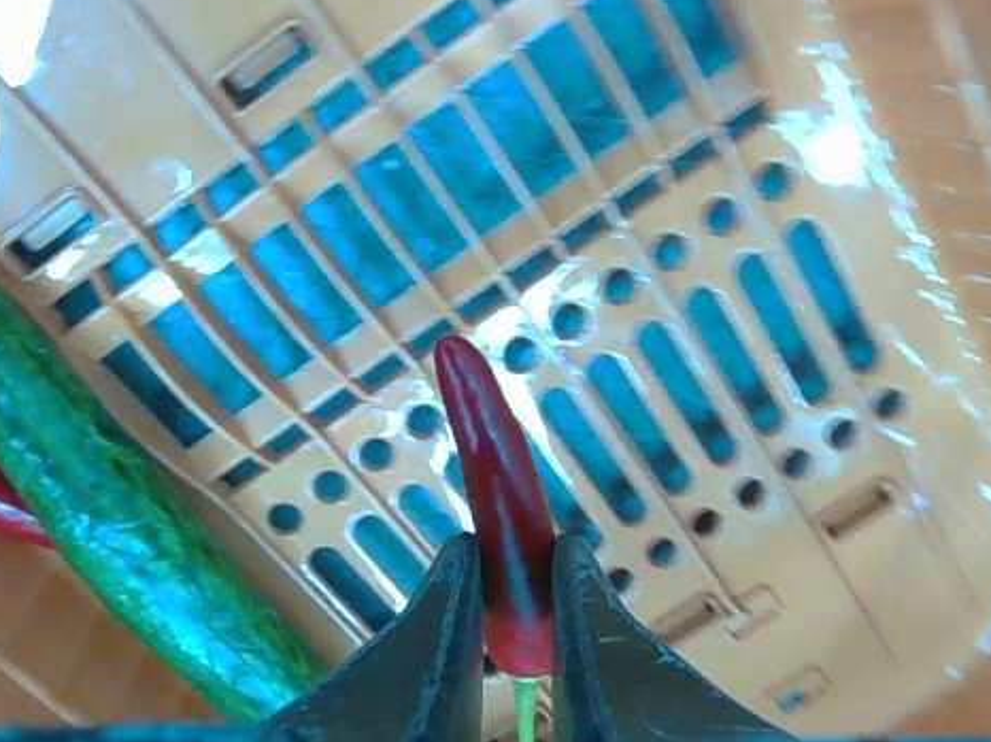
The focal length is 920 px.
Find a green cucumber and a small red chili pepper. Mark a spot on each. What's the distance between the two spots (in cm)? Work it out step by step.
Green cucumber: at (111, 507), depth ≈ 20.9 cm
Small red chili pepper: at (505, 494), depth ≈ 13.3 cm
Offset in the image plane ≈ 9.2 cm
Depth offset = 20.9 - 13.3 = 7.6 cm
Total distance = √(offset in the image plane² + depth offset²) = √(9.2² + 7.6²) = 11.9 cm
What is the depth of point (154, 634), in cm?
22.2
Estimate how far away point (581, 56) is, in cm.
21.6
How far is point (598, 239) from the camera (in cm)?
23.5
